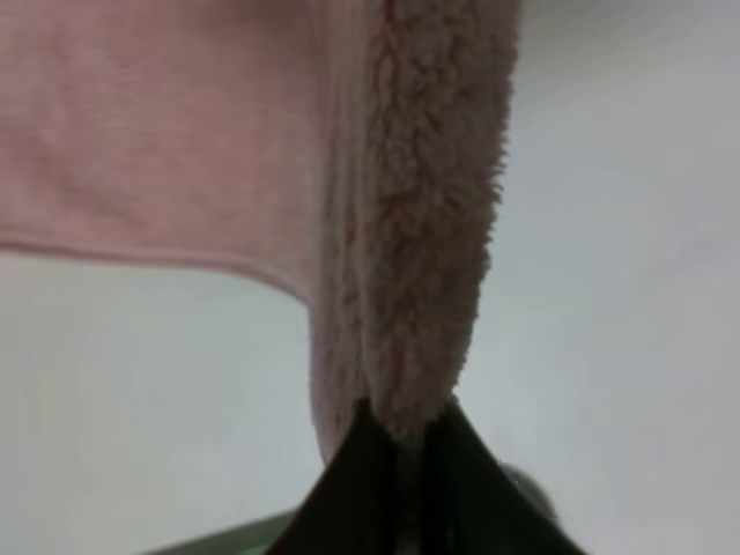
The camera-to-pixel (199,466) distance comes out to 29 cm.
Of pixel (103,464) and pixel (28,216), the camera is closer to pixel (28,216).
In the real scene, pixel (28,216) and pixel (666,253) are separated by 22 cm, point to point.
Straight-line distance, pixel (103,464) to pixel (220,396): 6 cm.
